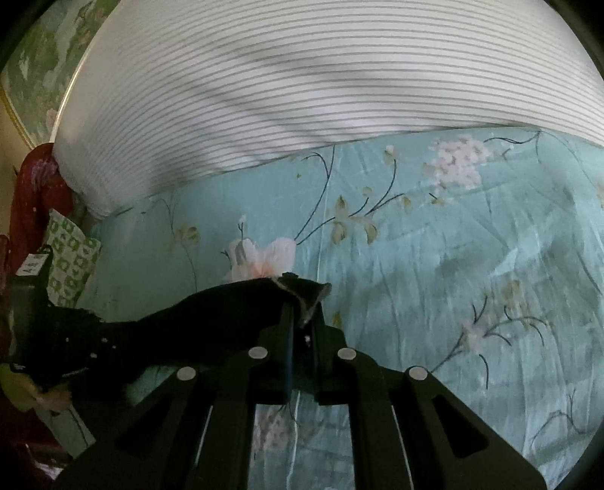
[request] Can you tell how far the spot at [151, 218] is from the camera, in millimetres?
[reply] 392 millimetres from the camera.
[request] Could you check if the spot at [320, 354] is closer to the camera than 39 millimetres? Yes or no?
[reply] No
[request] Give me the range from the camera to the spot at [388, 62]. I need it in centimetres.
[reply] I'd say 17.0 centimetres.
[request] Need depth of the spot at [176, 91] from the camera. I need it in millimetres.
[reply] Close to 218 millimetres.
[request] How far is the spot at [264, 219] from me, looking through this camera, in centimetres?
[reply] About 28.3 centimetres.
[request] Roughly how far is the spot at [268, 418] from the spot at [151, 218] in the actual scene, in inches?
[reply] 16.1 inches
